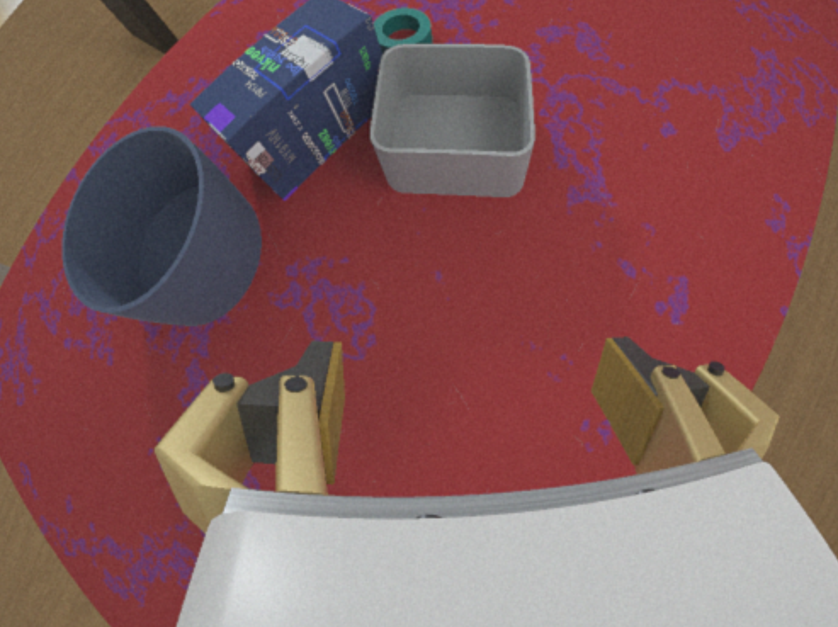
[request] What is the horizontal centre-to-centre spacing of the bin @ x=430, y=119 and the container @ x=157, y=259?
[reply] around 9 inches
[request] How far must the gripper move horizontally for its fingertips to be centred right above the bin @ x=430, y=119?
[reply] around 7 inches
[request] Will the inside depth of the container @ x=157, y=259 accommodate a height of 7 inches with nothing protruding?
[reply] nope
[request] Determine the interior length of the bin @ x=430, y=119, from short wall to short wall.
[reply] around 4 inches
